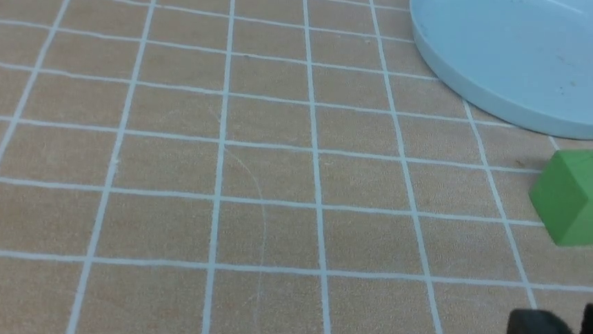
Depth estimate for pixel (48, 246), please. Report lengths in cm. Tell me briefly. I'd say 24.8 centimetres.
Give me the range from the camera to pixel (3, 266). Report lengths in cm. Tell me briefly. It's 23.9 centimetres away.
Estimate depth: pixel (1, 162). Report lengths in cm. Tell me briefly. Around 27.5 centimetres.
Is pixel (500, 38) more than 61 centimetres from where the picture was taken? no
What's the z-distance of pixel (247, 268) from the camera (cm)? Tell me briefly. Looks like 25.6 centimetres.
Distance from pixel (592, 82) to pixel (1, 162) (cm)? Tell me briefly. It comes to 35.0 centimetres.
